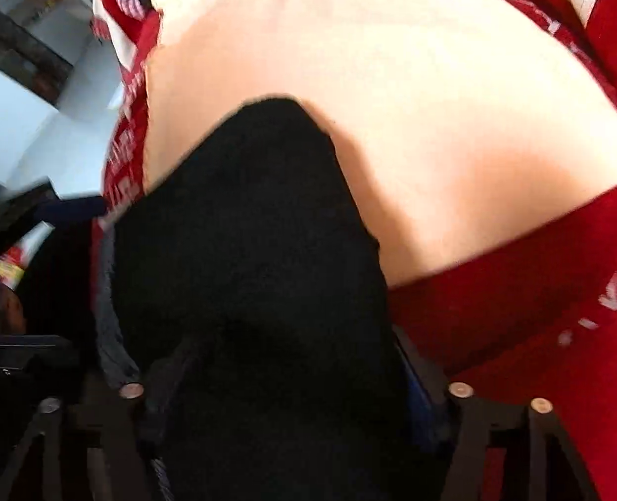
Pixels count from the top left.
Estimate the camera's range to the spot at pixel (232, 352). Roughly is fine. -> 116 millimeters
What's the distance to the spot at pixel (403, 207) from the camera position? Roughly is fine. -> 147 millimeters
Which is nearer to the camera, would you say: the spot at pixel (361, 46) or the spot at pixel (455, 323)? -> the spot at pixel (455, 323)
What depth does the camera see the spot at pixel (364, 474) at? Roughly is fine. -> 91 millimeters
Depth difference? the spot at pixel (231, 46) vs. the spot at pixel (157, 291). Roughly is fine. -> 75 millimeters
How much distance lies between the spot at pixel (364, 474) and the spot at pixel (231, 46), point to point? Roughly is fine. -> 305 millimeters
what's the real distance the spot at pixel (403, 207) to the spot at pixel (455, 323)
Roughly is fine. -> 62 millimeters
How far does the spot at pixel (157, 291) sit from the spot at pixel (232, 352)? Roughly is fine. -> 57 millimeters
